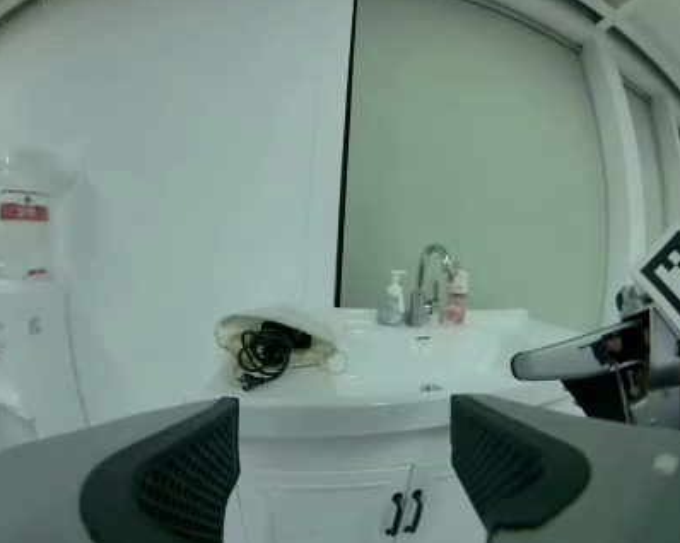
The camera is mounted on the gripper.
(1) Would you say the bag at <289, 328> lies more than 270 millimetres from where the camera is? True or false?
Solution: true
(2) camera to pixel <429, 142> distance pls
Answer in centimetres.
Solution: Estimated at 100.4 centimetres.
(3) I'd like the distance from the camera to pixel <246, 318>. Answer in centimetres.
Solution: The depth is 48.8 centimetres.
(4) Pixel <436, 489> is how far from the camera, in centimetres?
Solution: I'd say 37.0 centimetres.
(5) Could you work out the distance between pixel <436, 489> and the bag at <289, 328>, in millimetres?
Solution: roughly 425 millimetres
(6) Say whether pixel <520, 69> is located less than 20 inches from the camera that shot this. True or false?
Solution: false
